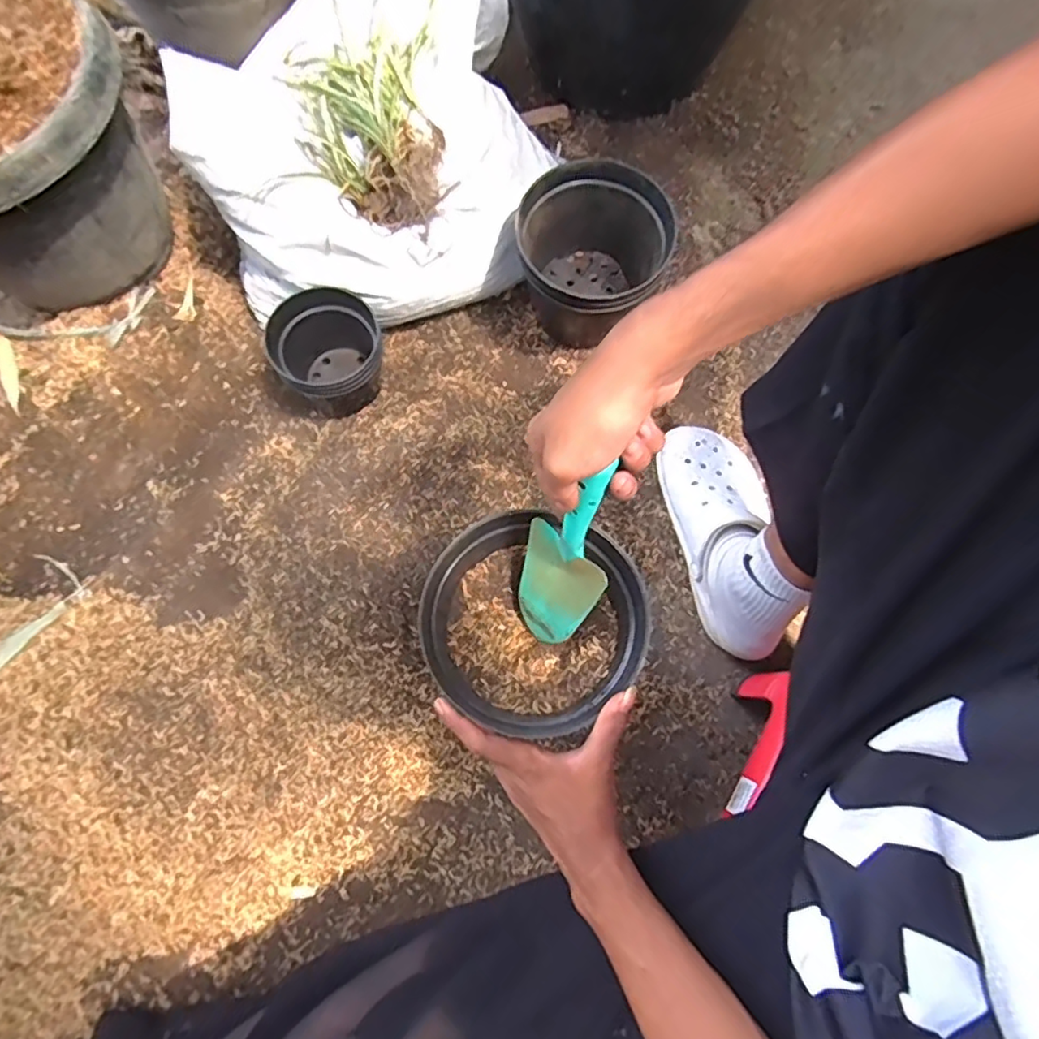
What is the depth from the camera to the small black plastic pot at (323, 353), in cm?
73.9
